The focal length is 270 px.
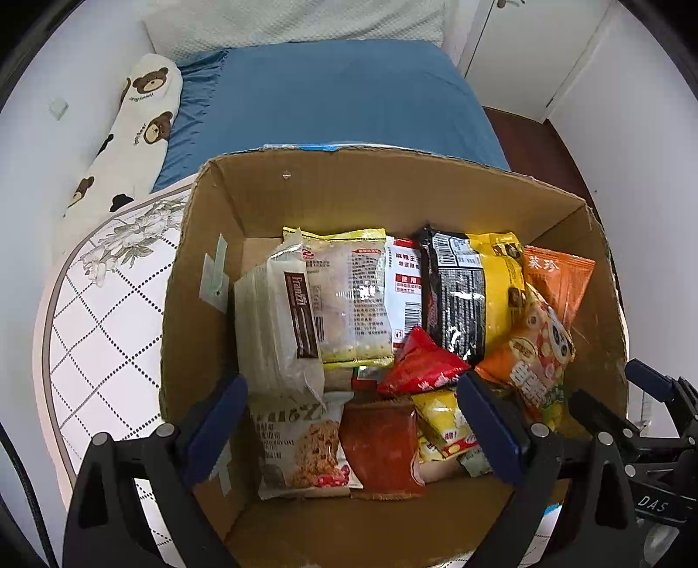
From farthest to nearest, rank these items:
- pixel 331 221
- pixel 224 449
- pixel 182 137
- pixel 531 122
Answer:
1. pixel 531 122
2. pixel 182 137
3. pixel 331 221
4. pixel 224 449

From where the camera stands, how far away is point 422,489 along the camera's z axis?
0.16 m

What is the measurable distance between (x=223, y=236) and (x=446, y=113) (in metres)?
0.91

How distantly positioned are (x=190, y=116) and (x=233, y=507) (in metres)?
1.14

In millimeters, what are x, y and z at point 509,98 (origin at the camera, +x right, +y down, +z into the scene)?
(1131, -1396, 1256)

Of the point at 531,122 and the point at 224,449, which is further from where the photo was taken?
the point at 531,122

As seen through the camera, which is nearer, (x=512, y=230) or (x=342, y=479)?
(x=342, y=479)

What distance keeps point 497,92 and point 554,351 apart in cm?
198.9

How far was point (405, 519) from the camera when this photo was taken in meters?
0.14

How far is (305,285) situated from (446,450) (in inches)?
6.36

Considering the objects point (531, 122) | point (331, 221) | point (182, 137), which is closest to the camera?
point (331, 221)

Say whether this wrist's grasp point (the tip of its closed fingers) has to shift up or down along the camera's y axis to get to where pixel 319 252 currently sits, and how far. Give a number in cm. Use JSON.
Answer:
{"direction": "up", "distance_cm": 6.7}

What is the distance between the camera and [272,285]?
16.4 cm

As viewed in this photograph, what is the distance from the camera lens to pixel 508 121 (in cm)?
136.1

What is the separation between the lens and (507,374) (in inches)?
6.42

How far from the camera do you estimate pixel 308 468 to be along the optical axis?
0.520 feet

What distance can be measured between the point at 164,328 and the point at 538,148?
2.14 meters

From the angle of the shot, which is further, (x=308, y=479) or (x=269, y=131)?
(x=269, y=131)

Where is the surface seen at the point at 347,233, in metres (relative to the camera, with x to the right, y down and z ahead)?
(-0.002, -0.054, 0.227)

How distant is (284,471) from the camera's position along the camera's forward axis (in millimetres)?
158

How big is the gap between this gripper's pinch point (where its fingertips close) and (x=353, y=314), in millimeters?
60

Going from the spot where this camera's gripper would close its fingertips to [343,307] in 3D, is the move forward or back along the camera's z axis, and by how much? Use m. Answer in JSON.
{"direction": "forward", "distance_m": 0.054}

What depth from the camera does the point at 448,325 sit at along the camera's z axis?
8.05 inches

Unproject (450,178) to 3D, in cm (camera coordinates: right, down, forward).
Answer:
(7.1, -8.3, 16.7)

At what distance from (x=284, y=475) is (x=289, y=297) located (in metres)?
0.13

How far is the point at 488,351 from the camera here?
0.20m

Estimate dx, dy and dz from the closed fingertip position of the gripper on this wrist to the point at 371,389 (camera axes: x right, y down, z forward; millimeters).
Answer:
(17, 42, 78)
